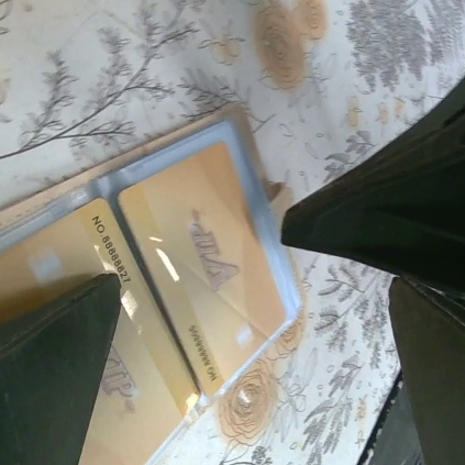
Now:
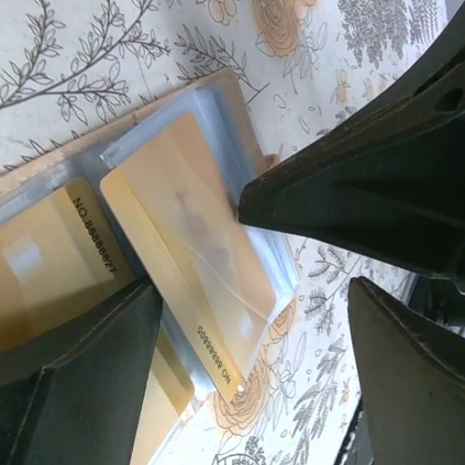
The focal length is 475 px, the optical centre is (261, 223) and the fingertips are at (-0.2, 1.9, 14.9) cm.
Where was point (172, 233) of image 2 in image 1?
[178, 248]
